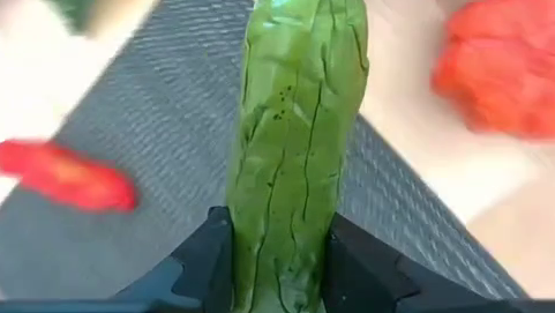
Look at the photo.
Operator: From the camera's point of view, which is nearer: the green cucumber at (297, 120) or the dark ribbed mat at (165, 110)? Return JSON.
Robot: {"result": "green cucumber"}
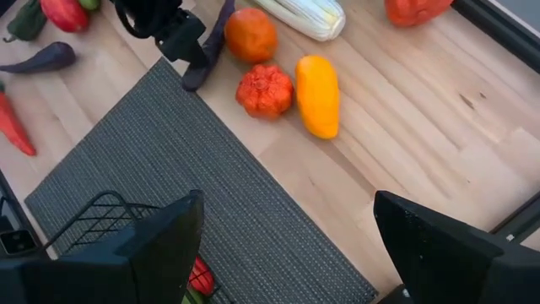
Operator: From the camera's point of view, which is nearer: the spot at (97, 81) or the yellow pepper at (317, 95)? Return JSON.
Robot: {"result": "yellow pepper at (317, 95)"}
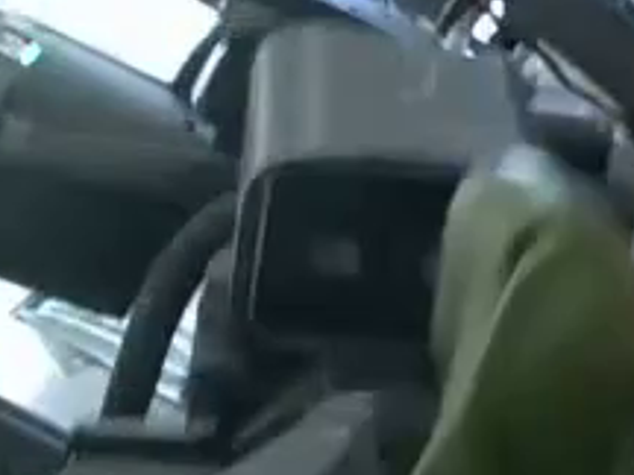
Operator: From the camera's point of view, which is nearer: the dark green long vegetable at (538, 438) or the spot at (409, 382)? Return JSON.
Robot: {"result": "dark green long vegetable at (538, 438)"}
